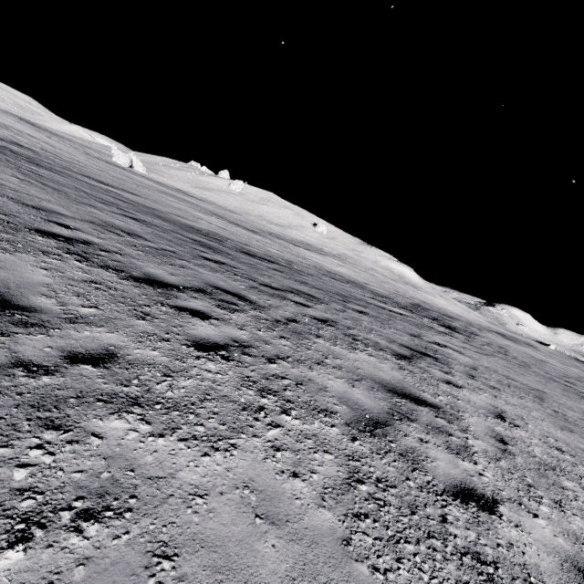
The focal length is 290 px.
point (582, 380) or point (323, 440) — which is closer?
point (323, 440)

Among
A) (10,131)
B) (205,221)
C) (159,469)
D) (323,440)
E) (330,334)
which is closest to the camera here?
(159,469)

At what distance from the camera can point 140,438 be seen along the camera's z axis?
204 cm

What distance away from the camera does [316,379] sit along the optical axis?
4.07 metres

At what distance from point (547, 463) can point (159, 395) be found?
5789 millimetres

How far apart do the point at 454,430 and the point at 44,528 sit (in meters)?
4.72

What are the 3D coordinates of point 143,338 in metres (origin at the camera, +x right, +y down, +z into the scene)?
(-1.67, 0.52, 3.29)

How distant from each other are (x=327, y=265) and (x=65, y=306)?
28.3 m

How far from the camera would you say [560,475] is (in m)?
4.28

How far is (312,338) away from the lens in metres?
5.70

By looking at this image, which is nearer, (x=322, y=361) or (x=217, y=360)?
(x=217, y=360)

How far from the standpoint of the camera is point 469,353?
40.3 ft

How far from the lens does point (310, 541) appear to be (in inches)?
72.0

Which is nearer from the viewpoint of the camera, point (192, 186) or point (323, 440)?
point (323, 440)

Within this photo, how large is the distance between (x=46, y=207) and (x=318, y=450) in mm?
8354

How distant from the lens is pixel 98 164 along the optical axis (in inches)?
1271

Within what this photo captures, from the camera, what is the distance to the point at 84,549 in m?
1.35

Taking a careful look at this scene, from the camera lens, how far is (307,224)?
245ft

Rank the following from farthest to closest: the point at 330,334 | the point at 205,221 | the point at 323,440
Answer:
the point at 205,221, the point at 330,334, the point at 323,440

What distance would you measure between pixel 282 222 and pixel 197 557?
67012 mm

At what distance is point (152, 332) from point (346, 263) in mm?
45442

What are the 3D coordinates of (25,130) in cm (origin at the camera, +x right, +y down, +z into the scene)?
(-2982, -1799, 3262)

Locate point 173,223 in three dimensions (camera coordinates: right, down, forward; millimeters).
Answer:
(-5669, -3305, 14008)
